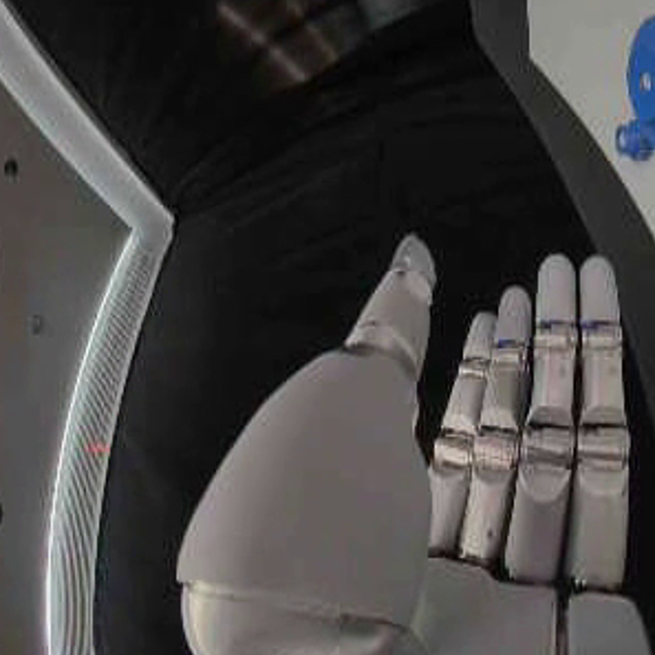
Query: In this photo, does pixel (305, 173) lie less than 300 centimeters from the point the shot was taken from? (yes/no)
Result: yes
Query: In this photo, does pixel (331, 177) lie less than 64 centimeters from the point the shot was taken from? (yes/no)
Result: no
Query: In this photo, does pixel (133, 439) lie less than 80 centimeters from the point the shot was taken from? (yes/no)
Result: no
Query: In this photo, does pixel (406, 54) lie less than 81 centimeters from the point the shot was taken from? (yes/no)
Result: no
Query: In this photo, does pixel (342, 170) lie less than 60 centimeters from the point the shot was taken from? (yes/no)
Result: no
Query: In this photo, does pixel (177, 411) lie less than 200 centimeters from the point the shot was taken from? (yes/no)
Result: yes
